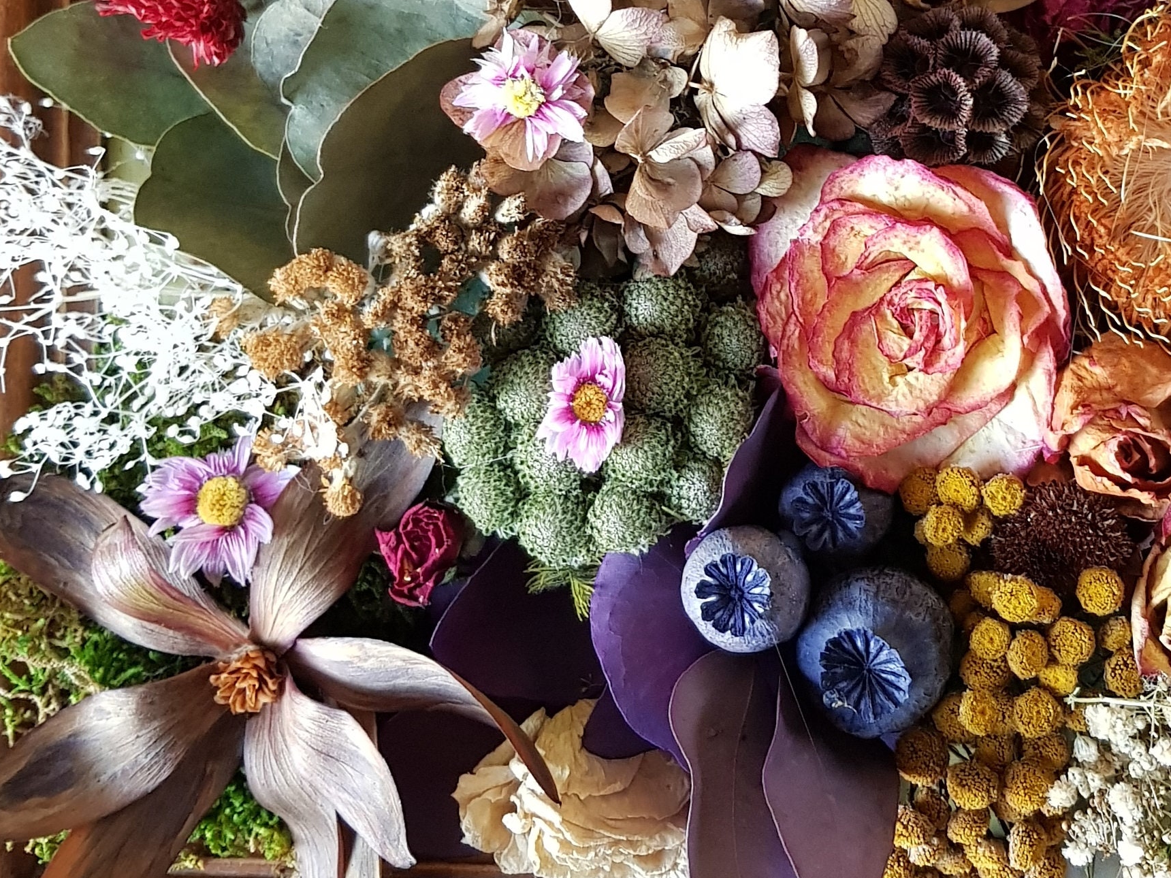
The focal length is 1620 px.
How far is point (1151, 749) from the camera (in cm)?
29.7
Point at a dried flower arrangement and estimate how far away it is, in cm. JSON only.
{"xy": [797, 304], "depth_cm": 29.3}
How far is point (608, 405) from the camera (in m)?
0.281
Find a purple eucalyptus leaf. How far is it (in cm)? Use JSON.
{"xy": [734, 803], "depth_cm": 29.3}
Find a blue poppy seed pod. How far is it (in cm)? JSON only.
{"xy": [877, 650], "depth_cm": 28.7}
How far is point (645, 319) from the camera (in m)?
0.296
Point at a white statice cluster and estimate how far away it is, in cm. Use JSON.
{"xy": [70, 293], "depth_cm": 34.2}
